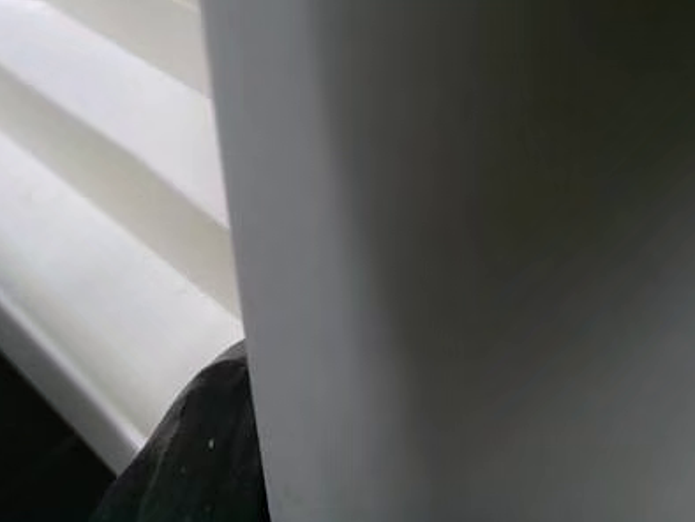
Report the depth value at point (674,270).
roughly 5.3 centimetres
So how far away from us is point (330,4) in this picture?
roughly 4.9 centimetres
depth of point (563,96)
roughly 4.6 centimetres
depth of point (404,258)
roughly 5.4 centimetres
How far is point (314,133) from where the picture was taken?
roughly 5.4 centimetres
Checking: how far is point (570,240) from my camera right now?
roughly 5.2 centimetres
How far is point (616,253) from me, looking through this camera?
roughly 5.2 centimetres
